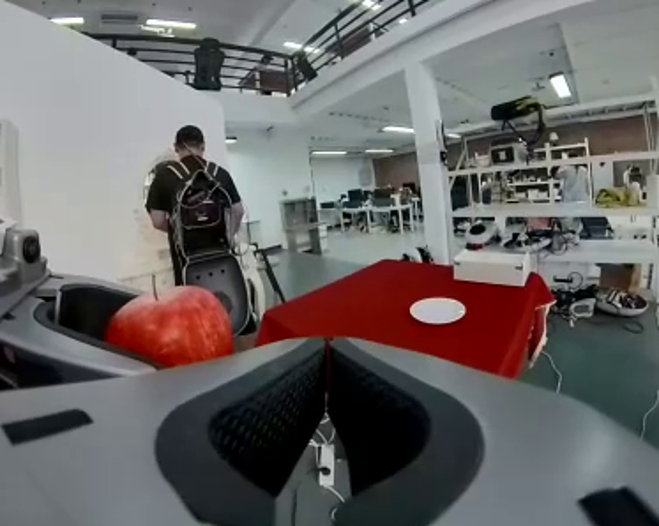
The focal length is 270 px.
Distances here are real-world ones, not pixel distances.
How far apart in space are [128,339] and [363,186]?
6.818 metres

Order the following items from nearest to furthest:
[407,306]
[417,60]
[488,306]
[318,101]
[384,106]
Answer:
[488,306] < [407,306] < [417,60] < [318,101] < [384,106]

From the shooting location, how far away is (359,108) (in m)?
4.233

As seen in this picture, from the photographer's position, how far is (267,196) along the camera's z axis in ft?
17.132

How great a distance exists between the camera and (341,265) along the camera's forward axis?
13.297 feet

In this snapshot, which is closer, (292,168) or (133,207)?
(133,207)

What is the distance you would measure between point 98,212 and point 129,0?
5.831m

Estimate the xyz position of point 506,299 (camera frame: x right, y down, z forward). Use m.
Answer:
(0.519, 0.124, 0.718)

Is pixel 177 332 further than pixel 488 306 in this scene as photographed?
No

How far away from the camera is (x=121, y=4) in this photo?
3.084m

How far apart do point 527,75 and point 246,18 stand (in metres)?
5.945

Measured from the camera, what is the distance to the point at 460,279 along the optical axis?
3.009 ft

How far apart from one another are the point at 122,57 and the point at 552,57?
479.5 cm

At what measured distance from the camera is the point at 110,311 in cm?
17.5

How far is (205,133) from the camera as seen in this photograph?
1.995 meters

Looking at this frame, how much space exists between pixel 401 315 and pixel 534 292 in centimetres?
44.1

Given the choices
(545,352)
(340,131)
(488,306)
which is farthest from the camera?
(340,131)

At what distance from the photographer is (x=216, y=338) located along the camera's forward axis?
0.535 ft

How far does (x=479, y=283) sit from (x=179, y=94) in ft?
8.102

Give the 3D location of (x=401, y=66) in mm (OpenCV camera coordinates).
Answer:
(786, -2072, 2307)

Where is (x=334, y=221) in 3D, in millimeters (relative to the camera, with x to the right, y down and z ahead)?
(128, -1009, 6482)

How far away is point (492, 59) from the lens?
96.85 inches

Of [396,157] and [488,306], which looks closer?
[488,306]
